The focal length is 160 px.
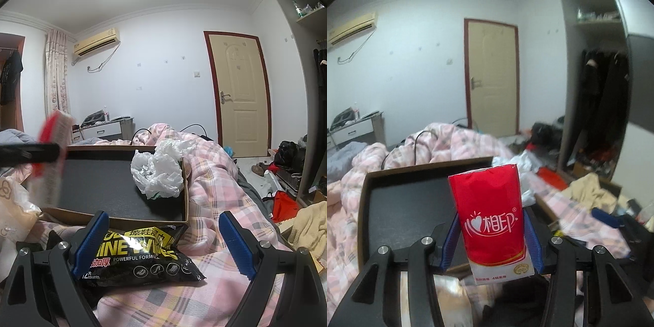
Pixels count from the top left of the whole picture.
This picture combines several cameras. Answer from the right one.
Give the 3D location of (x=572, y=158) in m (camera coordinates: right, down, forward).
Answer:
(0.703, -0.053, 1.190)

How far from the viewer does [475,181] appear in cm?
10.0

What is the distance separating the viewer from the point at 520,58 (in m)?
1.885

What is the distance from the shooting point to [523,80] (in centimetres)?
199.7

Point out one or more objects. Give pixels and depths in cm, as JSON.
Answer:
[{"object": "wardrobe", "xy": [603, 100], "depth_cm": 71.4}, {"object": "black-lined cardboard tray", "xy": [394, 201], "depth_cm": 22.6}]

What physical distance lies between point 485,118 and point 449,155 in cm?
178.3

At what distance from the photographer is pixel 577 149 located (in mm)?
1167

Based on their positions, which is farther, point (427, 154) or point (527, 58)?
point (527, 58)

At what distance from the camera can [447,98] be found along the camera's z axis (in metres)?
1.802

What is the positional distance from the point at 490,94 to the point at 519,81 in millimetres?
522

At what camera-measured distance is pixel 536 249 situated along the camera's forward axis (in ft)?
0.230

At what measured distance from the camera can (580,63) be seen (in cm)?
78.5

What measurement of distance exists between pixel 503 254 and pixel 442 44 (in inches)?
84.58

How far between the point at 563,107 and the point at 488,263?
5.870ft

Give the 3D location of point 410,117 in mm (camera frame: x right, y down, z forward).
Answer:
(-996, -588, 1685)

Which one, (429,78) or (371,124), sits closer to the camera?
(371,124)

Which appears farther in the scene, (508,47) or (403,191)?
(508,47)

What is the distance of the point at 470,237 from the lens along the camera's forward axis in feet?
0.318
